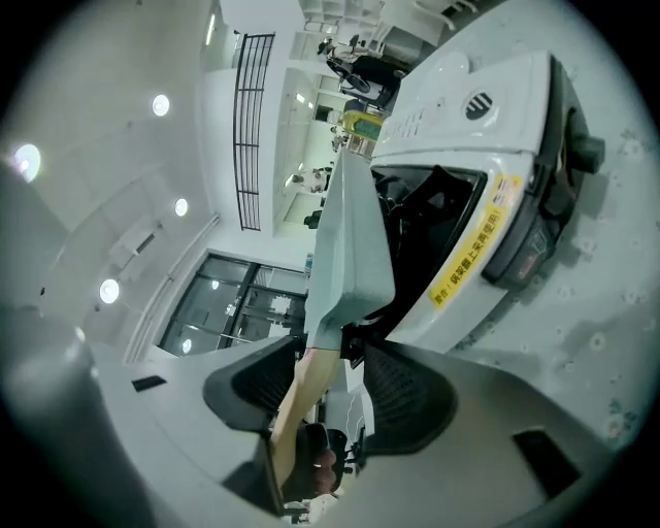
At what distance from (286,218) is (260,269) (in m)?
2.772

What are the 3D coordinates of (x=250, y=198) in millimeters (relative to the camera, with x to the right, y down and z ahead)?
(-2698, -2220, 4768)

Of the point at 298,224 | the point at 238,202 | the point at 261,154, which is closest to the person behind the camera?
the point at 261,154

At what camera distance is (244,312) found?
14.028ft

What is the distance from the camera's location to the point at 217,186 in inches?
171.06

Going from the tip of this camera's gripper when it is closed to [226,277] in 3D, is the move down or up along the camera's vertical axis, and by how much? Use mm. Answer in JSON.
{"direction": "down", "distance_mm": 435}

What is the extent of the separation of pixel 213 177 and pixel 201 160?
28.27 inches

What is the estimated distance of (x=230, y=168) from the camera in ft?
12.903

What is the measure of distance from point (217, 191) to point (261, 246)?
2586 millimetres

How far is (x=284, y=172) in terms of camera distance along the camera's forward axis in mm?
4922

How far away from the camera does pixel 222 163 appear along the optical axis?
3785 mm

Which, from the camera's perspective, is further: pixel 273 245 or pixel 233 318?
pixel 273 245

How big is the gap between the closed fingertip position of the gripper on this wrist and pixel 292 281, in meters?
5.505

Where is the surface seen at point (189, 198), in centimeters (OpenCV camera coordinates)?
(-455.3, -212.1, 384.8)

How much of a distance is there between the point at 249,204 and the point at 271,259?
2.108 meters

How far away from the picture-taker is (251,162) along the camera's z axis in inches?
151.35

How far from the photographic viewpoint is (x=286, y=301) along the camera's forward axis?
4844mm

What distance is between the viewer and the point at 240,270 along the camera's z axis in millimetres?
5119

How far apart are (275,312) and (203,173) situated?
5.231m

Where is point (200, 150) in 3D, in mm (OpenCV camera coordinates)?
(-3950, -3491, 3330)

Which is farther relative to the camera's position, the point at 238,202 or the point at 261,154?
the point at 238,202

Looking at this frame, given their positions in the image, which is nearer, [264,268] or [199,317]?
[199,317]

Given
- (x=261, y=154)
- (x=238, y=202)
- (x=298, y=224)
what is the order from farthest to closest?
(x=298, y=224), (x=238, y=202), (x=261, y=154)

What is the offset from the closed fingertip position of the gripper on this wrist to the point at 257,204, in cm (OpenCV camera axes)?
(-249.1, -210.0, 485.0)

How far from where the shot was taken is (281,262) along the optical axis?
5.389 meters

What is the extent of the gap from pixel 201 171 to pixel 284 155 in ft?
9.346
